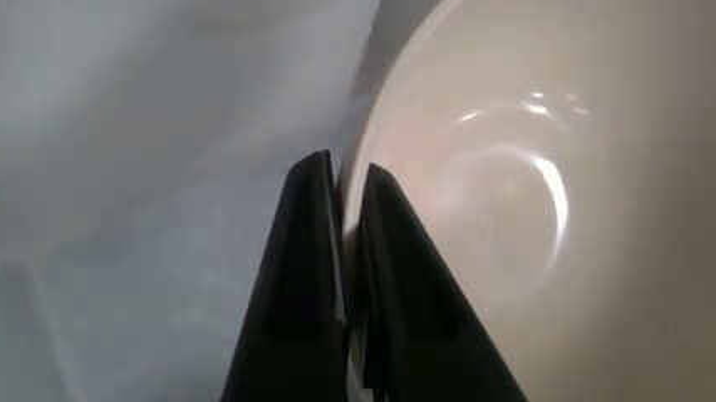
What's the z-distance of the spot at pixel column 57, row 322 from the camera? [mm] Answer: 648 mm.
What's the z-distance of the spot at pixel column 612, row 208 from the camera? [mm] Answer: 177 mm.
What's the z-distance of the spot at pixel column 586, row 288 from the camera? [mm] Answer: 176 mm.
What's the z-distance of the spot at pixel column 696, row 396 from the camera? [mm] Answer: 155 mm.
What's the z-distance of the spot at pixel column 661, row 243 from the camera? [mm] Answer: 175 mm.
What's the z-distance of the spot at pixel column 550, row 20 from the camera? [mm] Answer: 143 mm.
